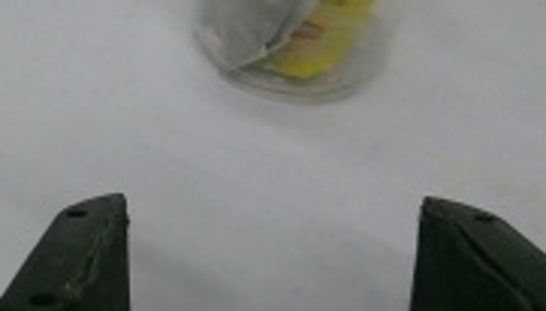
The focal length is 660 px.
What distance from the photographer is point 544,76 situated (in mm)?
174

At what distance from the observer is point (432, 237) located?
0.093 m

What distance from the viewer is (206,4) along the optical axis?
0.542ft

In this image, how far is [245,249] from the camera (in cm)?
12.8

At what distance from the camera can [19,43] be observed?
0.157m

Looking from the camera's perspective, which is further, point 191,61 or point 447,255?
point 191,61

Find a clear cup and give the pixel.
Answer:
(291,52)

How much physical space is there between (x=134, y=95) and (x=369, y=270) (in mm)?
66

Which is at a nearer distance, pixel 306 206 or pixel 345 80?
pixel 306 206

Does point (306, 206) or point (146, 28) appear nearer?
point (306, 206)

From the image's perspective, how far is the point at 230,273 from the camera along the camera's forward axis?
0.125m

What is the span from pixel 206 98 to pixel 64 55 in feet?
0.119

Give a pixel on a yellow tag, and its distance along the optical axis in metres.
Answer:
(321, 28), 0.154 metres

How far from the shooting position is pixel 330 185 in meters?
0.142

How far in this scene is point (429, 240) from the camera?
0.095m

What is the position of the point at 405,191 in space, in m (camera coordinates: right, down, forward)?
(0.028, 0.008, 0.144)

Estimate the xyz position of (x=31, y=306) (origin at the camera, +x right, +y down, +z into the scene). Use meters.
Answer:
(-0.025, 0.015, 0.064)

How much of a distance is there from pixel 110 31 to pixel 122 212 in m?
0.084
